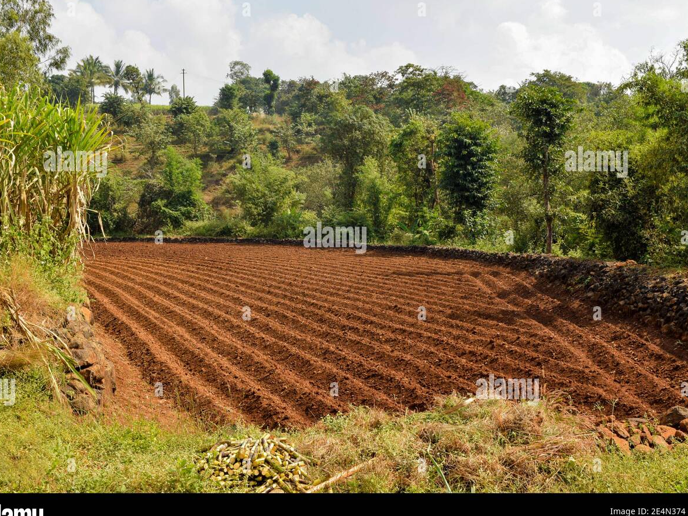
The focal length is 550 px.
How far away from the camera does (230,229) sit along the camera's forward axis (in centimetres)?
2603

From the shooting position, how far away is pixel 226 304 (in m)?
10.6

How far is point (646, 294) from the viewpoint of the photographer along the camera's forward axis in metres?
8.15

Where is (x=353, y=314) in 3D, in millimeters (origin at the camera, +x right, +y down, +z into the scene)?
(169, 973, 9453)

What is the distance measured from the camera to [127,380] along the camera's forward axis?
6.68 m

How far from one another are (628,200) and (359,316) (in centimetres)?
672

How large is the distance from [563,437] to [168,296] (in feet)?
30.1

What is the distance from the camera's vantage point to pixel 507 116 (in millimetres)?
33313

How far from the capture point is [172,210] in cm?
2819

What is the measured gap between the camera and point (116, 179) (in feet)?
96.3

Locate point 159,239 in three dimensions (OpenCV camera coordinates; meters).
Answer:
(-8.55, -0.86, 25.41)

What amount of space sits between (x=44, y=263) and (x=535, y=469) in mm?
5894

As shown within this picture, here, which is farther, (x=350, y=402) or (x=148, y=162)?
(x=148, y=162)

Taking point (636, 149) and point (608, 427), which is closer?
point (608, 427)

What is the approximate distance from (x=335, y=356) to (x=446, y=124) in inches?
608

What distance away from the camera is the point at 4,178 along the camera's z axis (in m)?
6.20

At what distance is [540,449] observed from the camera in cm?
393

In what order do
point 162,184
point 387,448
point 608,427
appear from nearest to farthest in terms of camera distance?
1. point 387,448
2. point 608,427
3. point 162,184

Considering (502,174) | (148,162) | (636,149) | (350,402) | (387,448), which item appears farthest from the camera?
(148,162)

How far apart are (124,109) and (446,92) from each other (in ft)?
89.2

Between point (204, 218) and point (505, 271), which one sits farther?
point (204, 218)

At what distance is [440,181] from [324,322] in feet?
42.3

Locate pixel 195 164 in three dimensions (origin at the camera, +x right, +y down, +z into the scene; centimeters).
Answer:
(-806, -507, 2986)
